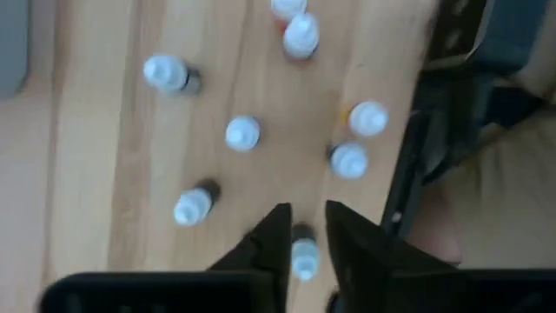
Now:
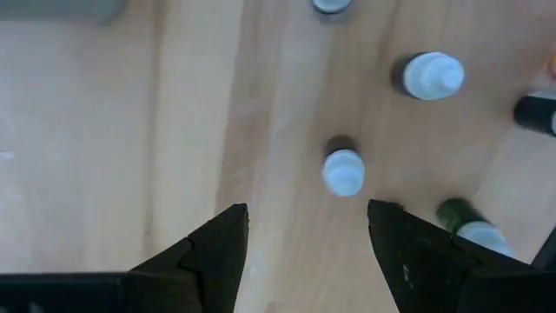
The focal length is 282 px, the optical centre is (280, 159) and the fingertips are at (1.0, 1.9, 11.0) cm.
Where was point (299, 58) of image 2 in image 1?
[168, 121]
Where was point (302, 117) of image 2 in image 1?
[175, 165]
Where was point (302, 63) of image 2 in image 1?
[171, 125]
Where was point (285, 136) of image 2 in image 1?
[163, 180]
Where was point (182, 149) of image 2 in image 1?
[78, 196]
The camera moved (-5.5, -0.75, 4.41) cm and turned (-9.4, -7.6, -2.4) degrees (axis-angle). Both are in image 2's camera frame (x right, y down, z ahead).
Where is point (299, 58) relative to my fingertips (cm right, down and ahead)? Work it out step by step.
Match in image 1: (168, 121)
Lens distortion: small
Without the rotation = (168, 121) rotated by (9.4, 7.6, 2.4) degrees = (209, 71)
Parallax in x = 209 - 299 = -90 px
Pixels from centre = 209 - 280 = -71 px
Depth = (focal length × move right - pixels from centre × move ahead) / parallax = (282 × (-5.5) - (-71) × 4.41) / (-90) = (-1551 - (-313.11)) / (-90) = -1237.89 / (-90) = 13.8 cm
Right of the camera = (x - centre x) × depth / focal length = (299 - 280) × 13.8 / 282 = 0.9 cm
Down from the camera = (y - centre y) × depth / focal length = (58 - 159) × 13.8 / 282 = -4.9 cm
From the fingertips = (right, down, depth) - fingertips = (0.9, -4.9, 13.8) - (1.0, 1.9, 11.0) = (-0.1, -6.8, 2.8) cm
Between the fingers? no
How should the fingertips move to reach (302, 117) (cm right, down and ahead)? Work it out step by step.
Match in image 1: (175, 165)
Lens distortion: small
Without the rotation = (175, 165) rotated by (9.4, 7.6, 2.4) degrees = (216, 116)
Parallax in x = 216 - 302 = -86 px
Pixels from centre = 216 - 280 = -64 px
Depth = (focal length × move right - pixels from centre × move ahead) / parallax = (282 × (-5.5) - (-64) × 4.41) / (-86) = (-1551 - (-282.24)) / (-86) = -1268.76 / (-86) = 14.8 cm
Right of the camera = (x - centre x) × depth / focal length = (302 - 280) × 14.8 / 282 = 1.2 cm
Down from the camera = (y - centre y) × depth / focal length = (117 - 159) × 14.8 / 282 = -2.2 cm
From the fingertips = (right, down, depth) - fingertips = (1.2, -2.2, 14.8) - (1.0, 1.9, 11.0) = (0.2, -4.1, 3.8) cm
Between the fingers? no
